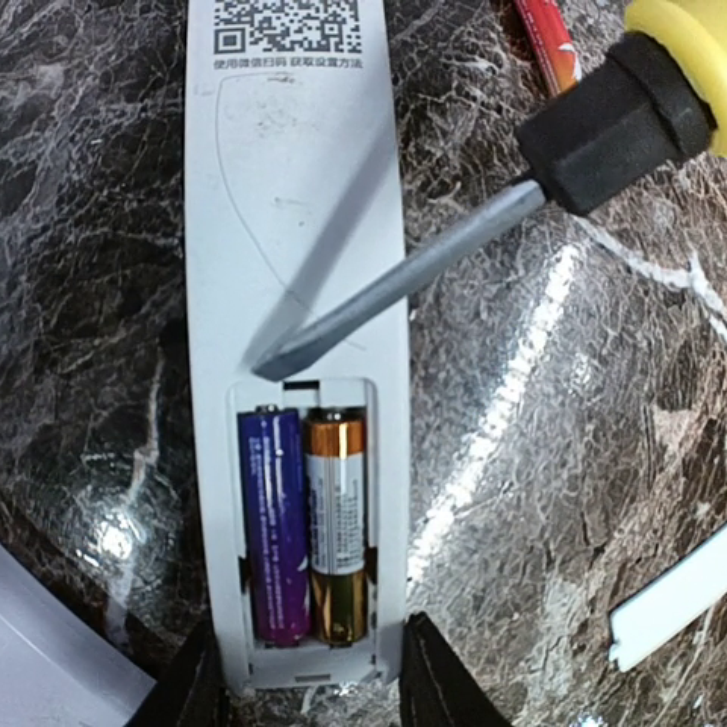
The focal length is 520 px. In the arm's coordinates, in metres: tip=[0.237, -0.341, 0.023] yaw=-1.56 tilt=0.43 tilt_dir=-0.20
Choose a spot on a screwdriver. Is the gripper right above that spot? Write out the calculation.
Screwdriver: pixel (697, 68)
Going straight down, the gripper lands at: (314, 640)
Offset right in the picture ~ 0.030 m
Offset up in the picture ~ 0.080 m
Picture right, in the arm's axes = (cos(yaw), sin(yaw)) = (cos(-1.56), sin(-1.56)) = (0.011, -1.000)
Picture up, in the arm's axes = (-sin(yaw), cos(yaw)) = (1.000, 0.011)
Move = offset right * picture right + offset up * picture up = 0.030 * (0.011, -1.000) + 0.080 * (1.000, 0.011) = (0.080, -0.029) m
Target = tip + move = (0.237, -0.341) + (0.080, -0.029) = (0.317, -0.370) m
Distance to move = sqrt(0.080**2 + (-0.029)**2) = 0.085 m
Lined up (within 0.02 m)? 0.085 >= 0.02, so no
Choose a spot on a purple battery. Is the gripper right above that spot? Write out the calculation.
Purple battery: pixel (270, 432)
Going straight down, the gripper lands at: (314, 640)
Offset right in the picture ~ -0.008 m
Offset up in the picture ~ 0.043 m
Picture right, in the arm's axes = (cos(yaw), sin(yaw)) = (cos(-1.56), sin(-1.56)) = (0.011, -1.000)
Picture up, in the arm's axes = (-sin(yaw), cos(yaw)) = (1.000, 0.011)
Move = offset right * picture right + offset up * picture up = -0.008 * (0.011, -1.000) + 0.043 * (1.000, 0.011) = (0.043, 0.008) m
Target = tip + move = (0.237, -0.341) + (0.043, 0.008) = (0.280, -0.333) m
Distance to move = sqrt(0.043**2 + 0.008**2) = 0.044 m
Lined up (within 0.02 m)? 0.044 >= 0.02, so no
